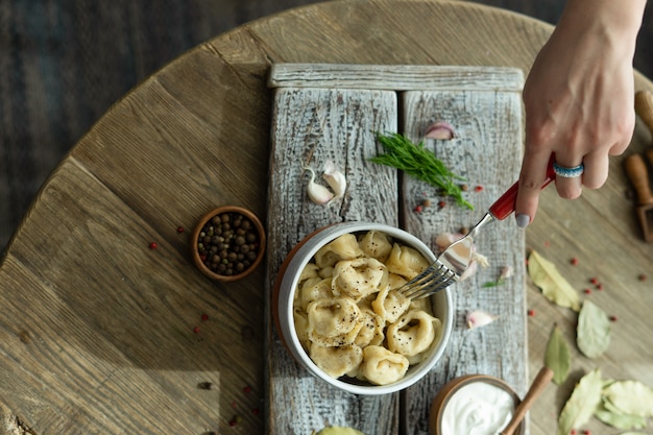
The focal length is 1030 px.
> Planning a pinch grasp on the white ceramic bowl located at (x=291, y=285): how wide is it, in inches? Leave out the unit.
5.2
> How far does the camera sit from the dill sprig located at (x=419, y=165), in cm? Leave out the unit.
81.3
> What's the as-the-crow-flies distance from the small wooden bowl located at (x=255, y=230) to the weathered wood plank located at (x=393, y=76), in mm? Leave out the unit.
164
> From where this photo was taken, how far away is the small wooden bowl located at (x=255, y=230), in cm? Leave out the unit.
80.4
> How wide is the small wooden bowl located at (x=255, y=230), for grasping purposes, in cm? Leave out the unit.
6.0
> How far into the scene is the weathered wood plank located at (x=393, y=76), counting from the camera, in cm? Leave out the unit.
82.1
